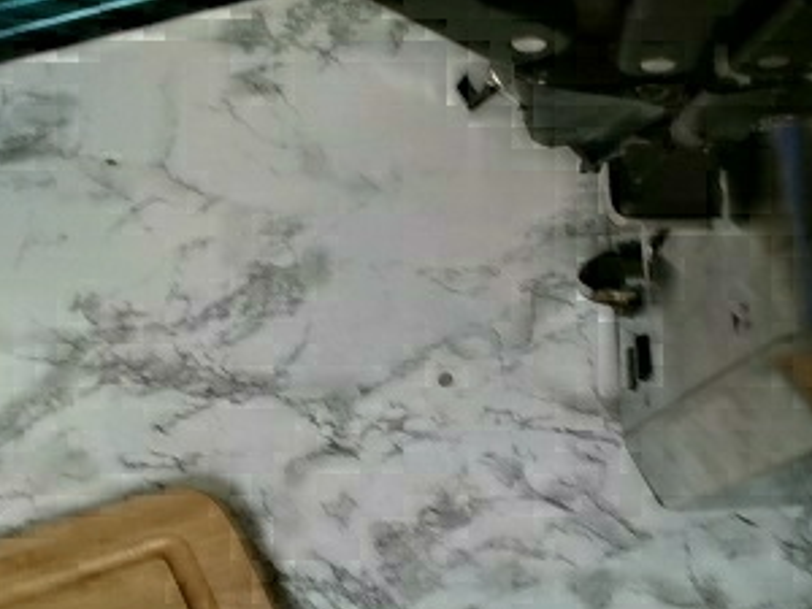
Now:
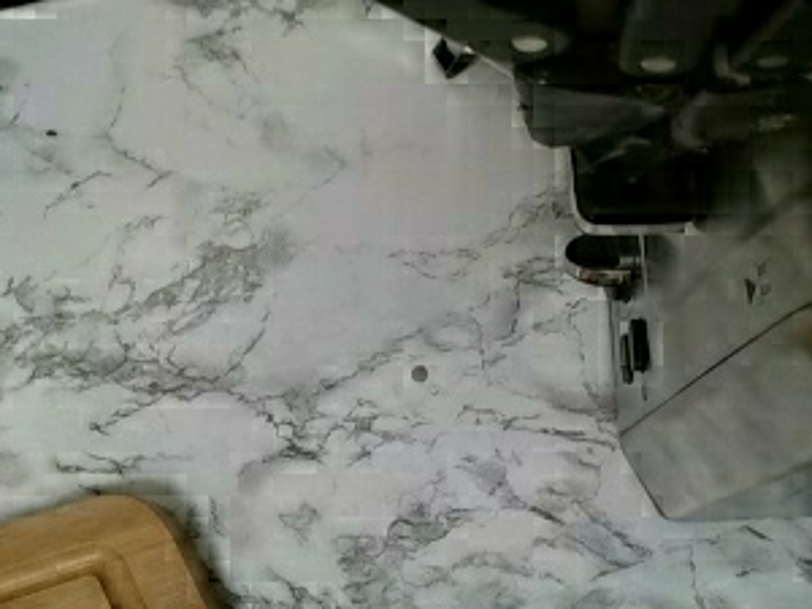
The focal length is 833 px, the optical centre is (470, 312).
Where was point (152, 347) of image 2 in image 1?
[207, 356]
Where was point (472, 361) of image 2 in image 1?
[492, 367]
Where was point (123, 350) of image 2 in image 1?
[180, 358]
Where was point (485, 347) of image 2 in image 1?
[504, 355]
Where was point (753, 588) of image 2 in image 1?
[741, 568]
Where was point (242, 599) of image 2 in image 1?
[290, 578]
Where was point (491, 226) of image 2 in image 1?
[508, 245]
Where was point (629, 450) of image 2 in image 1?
[632, 449]
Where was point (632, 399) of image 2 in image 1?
[635, 405]
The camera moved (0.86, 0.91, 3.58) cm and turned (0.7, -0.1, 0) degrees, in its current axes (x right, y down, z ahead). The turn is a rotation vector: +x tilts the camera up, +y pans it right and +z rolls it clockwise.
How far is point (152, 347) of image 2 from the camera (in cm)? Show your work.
Match in image 1: (207, 356)
Lens distortion: small
Corrected for the turn = (207, 356) rotated by (-0.7, 0.1, 0) degrees = (208, 366)
Parallax in x = 208 - 152 = 56 px
Pixels from centre = 208 - 470 = -262 px
Depth = (focal length × move right - pixels from centre × move ahead) / parallax = (833 × 0.86 - (-262) × 3.58) / 56 = (716.38 - (-937.96)) / 56 = 1654.34 / 56 = 29.5 cm
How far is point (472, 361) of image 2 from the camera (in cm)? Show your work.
Match in image 1: (492, 367)
Lens distortion: small
Corrected for the turn = (492, 367) rotated by (-0.7, 0.1, 0) degrees = (493, 377)
Parallax in x = 493 - 472 = 21 px
Pixels from centre = 493 - 470 = 23 px
Depth = (focal length × move right - pixels from centre × move ahead) / parallax = (833 × 0.86 - 23 × 3.58) / 21 = (716.38 - 82.34) / 21 = 634.04 / 21 = 30.2 cm
